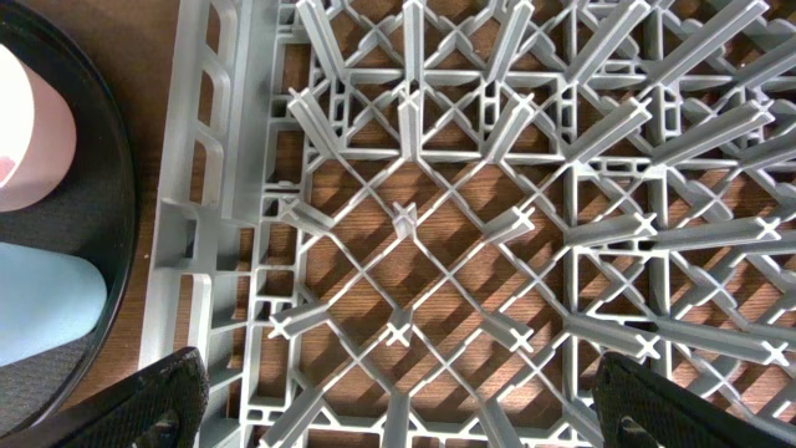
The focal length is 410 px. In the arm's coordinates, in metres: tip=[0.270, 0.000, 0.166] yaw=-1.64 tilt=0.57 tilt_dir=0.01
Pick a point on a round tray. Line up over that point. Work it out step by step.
Round tray: at (81, 223)
Spot straight below the gripper: (405, 322)
Offset right in the image ~ -0.235 m
Offset up in the image ~ 0.060 m
Image right, in the arm's axes = (cos(yaw), sin(yaw)) = (cos(-1.64), sin(-1.64)) = (-0.069, -0.998)
Image up, in the arm's axes = (-sin(yaw), cos(yaw)) = (0.998, -0.069)
Move = offset right * image right + offset up * image up = -0.235 * (-0.069, -0.998) + 0.060 * (0.998, -0.069) = (0.076, 0.230) m
New position = tip + move = (0.270, 0.000) + (0.076, 0.230) = (0.346, 0.230) m
Length of the move = sqrt(0.076**2 + 0.230**2) = 0.242 m
Lined up before the move (within 0.02 m)? 0.242 >= 0.02, so no
